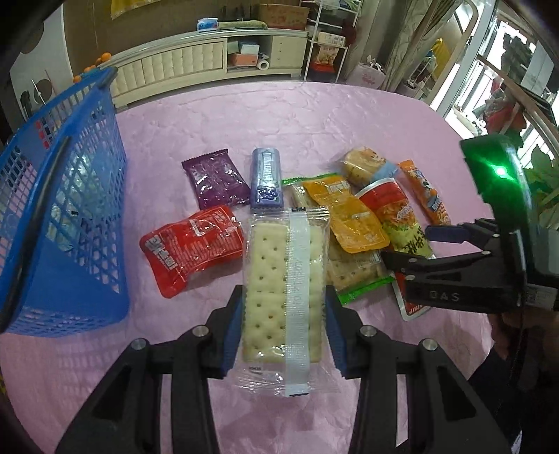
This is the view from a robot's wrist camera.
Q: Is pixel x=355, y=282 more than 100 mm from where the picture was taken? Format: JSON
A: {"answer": true}
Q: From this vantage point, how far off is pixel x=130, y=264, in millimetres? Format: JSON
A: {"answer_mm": 157}
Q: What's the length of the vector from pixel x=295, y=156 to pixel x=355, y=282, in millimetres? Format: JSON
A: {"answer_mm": 157}
